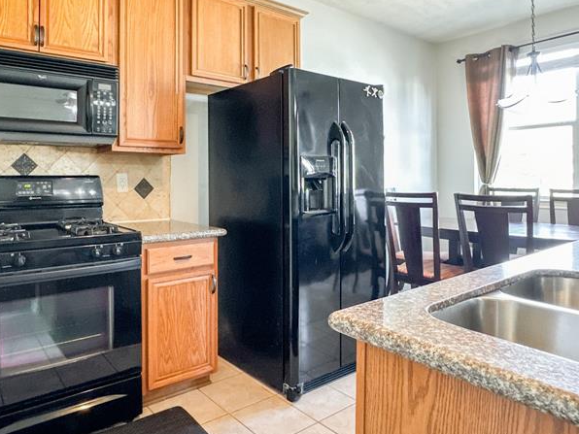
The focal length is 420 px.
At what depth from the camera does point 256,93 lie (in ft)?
7.87

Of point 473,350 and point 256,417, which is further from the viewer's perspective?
point 256,417

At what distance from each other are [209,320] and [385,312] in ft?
5.42

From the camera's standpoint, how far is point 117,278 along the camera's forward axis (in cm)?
194

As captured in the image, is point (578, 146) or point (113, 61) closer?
point (113, 61)

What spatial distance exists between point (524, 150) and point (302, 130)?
10.7 feet

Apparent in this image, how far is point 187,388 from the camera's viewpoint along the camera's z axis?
94.8 inches

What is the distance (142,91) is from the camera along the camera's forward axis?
7.32ft

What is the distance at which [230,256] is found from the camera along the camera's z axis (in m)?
2.67

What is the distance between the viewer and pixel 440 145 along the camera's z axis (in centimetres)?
509

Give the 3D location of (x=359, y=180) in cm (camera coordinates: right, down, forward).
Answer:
(40, -24, 265)

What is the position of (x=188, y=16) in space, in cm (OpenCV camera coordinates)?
(-63, -125, 242)

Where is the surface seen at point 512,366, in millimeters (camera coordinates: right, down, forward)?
(308, 208, 689)

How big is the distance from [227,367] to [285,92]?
5.70 ft

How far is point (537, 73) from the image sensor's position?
3.28m

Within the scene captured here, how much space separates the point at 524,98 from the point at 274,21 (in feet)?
6.37

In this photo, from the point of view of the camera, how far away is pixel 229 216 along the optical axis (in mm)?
2669

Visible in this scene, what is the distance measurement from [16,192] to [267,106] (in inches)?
56.8

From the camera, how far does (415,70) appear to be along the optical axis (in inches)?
187

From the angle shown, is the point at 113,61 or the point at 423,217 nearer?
the point at 113,61

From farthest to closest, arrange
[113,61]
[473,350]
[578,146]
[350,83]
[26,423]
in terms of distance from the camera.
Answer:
[578,146]
[350,83]
[113,61]
[26,423]
[473,350]

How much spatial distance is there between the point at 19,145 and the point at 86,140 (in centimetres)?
41

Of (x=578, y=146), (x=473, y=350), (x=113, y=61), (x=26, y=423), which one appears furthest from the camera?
(x=578, y=146)
